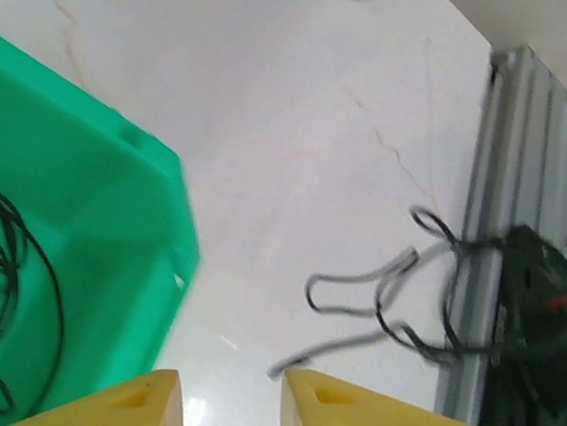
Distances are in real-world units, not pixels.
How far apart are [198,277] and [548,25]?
44.9 centimetres

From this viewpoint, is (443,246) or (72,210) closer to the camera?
(72,210)

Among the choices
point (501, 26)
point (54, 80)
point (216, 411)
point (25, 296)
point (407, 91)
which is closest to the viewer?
point (54, 80)

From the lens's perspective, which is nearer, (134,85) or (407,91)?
(134,85)

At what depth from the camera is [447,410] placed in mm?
327

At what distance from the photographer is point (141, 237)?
0.632 feet

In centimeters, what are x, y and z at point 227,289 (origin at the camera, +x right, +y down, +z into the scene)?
(-2.7, 3.6, 25.6)

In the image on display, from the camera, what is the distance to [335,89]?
1.136 ft

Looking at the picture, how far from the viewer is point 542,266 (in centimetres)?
41.8

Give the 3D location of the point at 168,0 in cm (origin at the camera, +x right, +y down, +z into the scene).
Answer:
(-6.2, -11.4, 28.2)

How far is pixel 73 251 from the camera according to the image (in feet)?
0.684

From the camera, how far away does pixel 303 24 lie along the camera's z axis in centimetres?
34.6

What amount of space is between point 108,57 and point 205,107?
5.5cm

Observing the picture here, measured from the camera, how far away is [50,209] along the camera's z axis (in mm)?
196

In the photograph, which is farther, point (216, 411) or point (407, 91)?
point (407, 91)

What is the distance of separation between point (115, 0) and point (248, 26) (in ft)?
0.271

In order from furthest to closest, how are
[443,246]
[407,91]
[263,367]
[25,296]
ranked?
1. [407,91]
2. [443,246]
3. [263,367]
4. [25,296]

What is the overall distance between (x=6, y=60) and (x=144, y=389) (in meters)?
0.104

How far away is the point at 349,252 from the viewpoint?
1.027ft

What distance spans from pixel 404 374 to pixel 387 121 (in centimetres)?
16.1

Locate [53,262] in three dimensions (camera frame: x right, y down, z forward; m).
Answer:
(-0.090, 0.019, 0.204)

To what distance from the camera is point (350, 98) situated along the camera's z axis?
1.160ft

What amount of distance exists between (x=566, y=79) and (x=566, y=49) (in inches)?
1.42
